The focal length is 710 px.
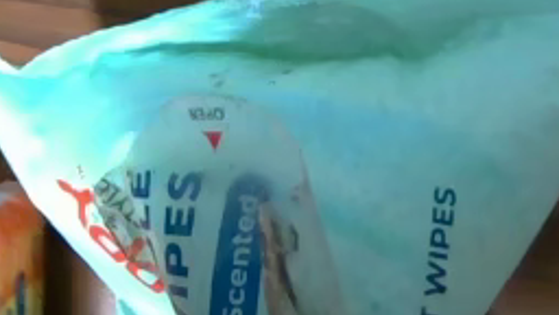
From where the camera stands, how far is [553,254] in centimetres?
10.8

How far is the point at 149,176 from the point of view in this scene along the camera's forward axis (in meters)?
0.077

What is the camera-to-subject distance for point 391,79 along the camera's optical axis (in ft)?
0.263

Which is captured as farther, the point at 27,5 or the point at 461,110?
the point at 27,5

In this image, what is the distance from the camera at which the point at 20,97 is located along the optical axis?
0.298ft

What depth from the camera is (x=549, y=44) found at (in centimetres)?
8.0

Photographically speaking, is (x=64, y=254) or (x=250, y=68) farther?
(x=64, y=254)

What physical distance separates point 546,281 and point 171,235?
0.063 meters

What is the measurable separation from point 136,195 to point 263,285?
0.017 meters

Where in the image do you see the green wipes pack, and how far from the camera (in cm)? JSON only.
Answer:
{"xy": [322, 274], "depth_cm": 7.4}

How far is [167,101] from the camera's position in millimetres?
82

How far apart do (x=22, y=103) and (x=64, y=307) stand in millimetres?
47

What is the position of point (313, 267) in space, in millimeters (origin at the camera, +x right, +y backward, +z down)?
(4, -74, 11)

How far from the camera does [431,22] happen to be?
0.277ft

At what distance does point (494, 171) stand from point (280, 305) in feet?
0.090

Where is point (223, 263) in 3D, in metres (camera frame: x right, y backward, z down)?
(-0.006, -0.074, 0.011)

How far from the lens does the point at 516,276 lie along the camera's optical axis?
0.110 meters
